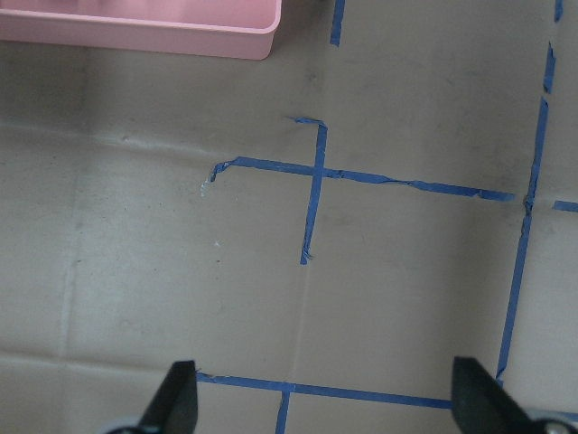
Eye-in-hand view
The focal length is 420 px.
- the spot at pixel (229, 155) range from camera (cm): 44.8
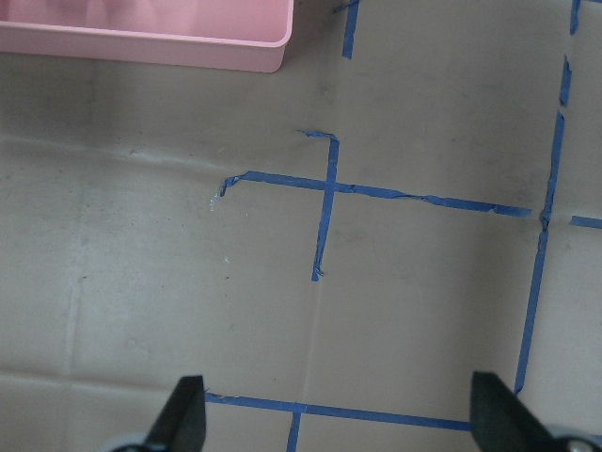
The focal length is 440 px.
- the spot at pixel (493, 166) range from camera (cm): 46.8
